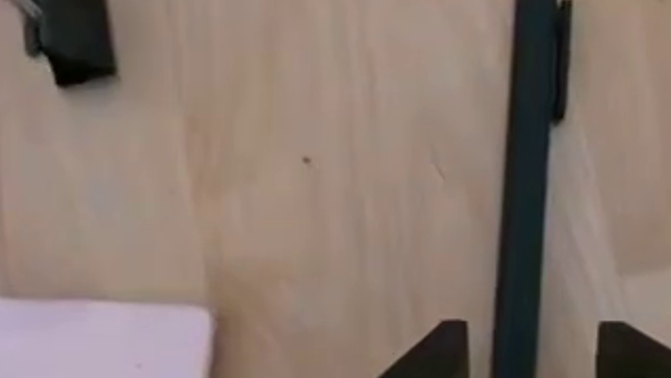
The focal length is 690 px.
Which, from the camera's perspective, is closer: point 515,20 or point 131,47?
point 515,20

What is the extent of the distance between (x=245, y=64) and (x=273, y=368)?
7.2 cm

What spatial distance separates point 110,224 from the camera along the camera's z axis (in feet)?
0.562

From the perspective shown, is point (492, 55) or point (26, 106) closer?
point (492, 55)

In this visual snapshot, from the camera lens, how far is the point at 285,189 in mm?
163

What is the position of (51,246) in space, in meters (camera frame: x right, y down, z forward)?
(-0.065, 0.014, 0.174)

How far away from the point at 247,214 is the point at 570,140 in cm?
7.6

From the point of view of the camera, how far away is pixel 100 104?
17.9 centimetres

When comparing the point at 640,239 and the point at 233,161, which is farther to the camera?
the point at 233,161

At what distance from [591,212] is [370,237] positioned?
5.0cm

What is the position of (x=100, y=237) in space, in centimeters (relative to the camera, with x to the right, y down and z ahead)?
(-5.3, 1.2, 17.1)

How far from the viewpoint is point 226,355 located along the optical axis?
0.158 metres

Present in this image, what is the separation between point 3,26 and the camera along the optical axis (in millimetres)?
190

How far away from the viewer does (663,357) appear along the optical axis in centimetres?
8.2

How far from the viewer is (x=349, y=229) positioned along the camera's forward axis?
0.157 metres

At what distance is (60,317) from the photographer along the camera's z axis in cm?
16.8

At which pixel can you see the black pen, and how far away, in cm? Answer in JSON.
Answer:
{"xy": [518, 250], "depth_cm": 14.2}
